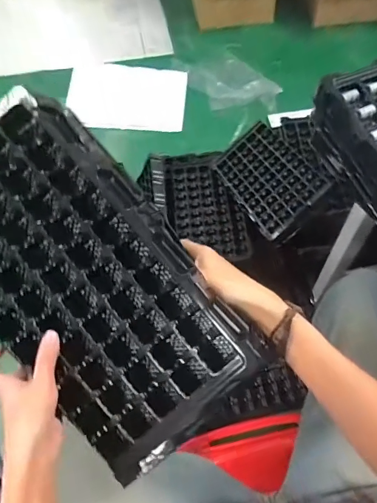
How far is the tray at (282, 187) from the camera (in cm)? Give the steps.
Endpoints: (247, 132), (311, 217)
True size ~ 29.3 cm
Size in the image = sqrt((311 - 247)**2 + (217 - 132)**2) = 106 px
Focal length ~ 390 px
Distance from the camera = focal length * true size / size in the image = 390 * 29.3 / 106 = 107.8 cm
